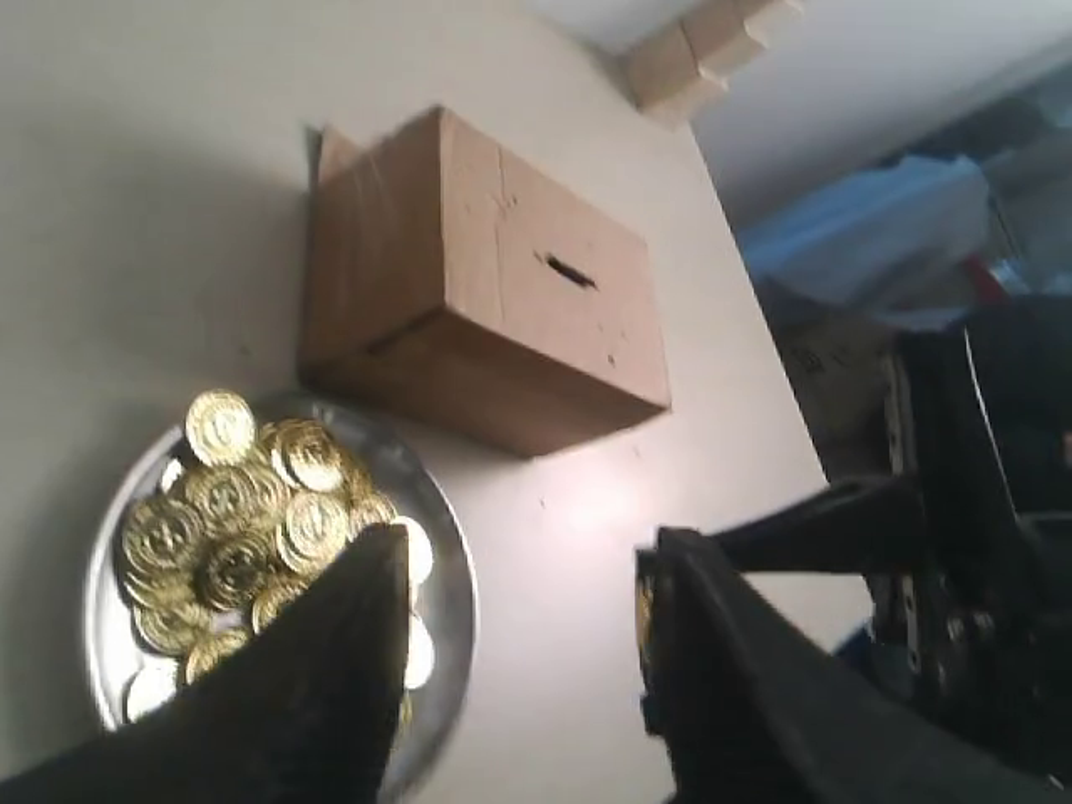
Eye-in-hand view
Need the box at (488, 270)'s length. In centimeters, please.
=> around 22.2 cm
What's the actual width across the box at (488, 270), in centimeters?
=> around 15.8 cm
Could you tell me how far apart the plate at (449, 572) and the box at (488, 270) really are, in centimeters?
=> around 16.3 cm
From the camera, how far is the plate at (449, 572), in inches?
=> around 17.3 in
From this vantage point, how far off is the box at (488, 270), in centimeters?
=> around 40.2 cm
